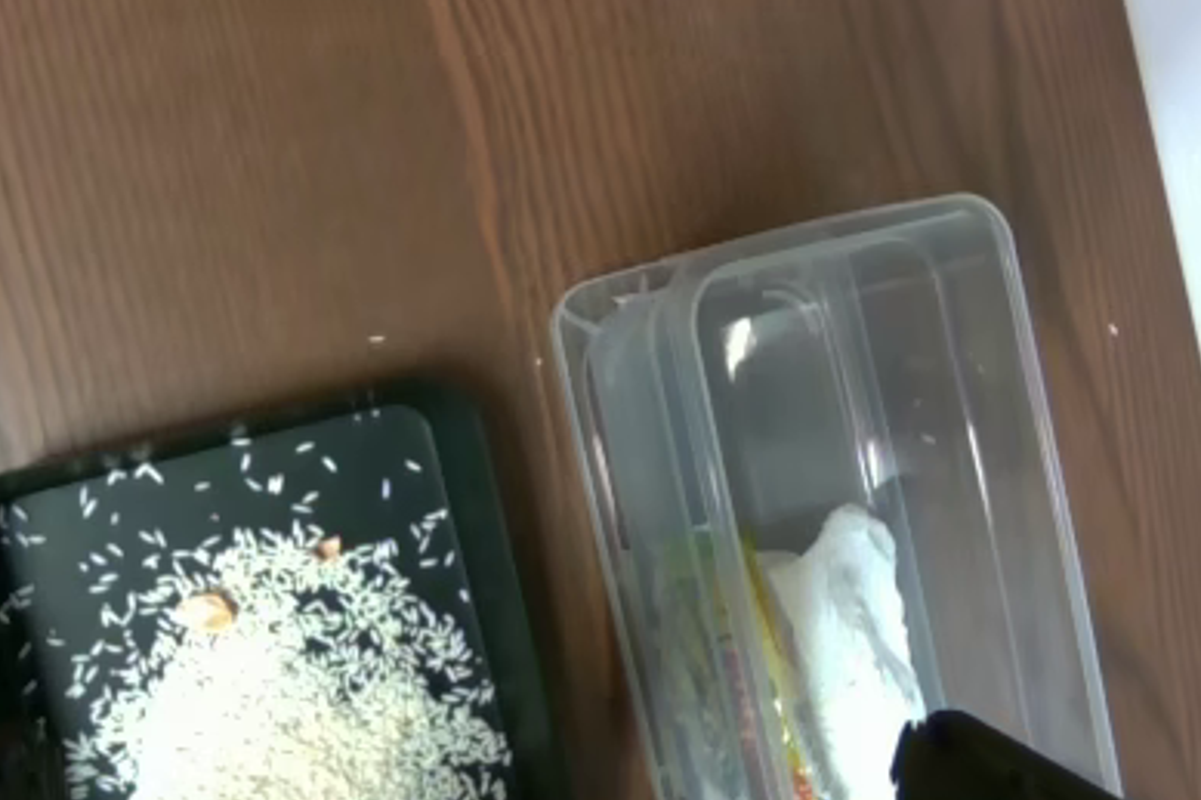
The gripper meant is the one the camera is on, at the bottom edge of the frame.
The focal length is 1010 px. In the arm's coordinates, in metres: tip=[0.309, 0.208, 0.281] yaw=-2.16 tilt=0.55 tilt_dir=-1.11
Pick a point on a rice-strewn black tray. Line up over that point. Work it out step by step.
Rice-strewn black tray: pixel (57, 535)
Where the gripper would land: (240, 517)
Gap right in the picture ~ -0.065 m
Gap up in the picture ~ -0.006 m
Picture right, in the arm's axes = (cos(yaw), sin(yaw)) = (cos(-2.16), sin(-2.16)) = (-0.556, -0.831)
Picture up, in the arm's axes = (-sin(yaw), cos(yaw)) = (0.831, -0.556)
Move = gap right * picture right + gap up * picture up = -0.065 * (-0.556, -0.831) + (-0.006) * (0.831, -0.556) = (0.031, 0.057) m
Target = tip + move = (0.309, 0.208) + (0.031, 0.057) = (0.340, 0.265) m
Distance to move = sqrt(0.031**2 + 0.057**2) = 0.065 m
Lined up to begin with (within 0.02 m)? 0.065 >= 0.02, so no
